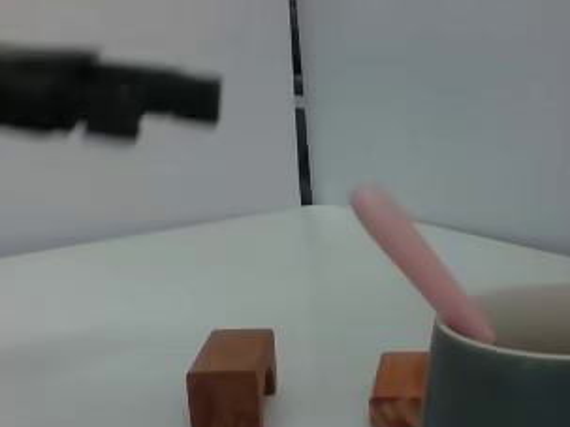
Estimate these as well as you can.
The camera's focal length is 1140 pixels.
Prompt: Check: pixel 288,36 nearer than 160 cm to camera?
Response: yes

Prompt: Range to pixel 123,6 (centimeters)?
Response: 85.8 cm

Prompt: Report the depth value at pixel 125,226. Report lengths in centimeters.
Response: 88.6 cm

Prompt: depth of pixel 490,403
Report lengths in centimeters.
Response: 28.3 cm

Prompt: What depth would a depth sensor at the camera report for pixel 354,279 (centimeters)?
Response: 71.0 cm

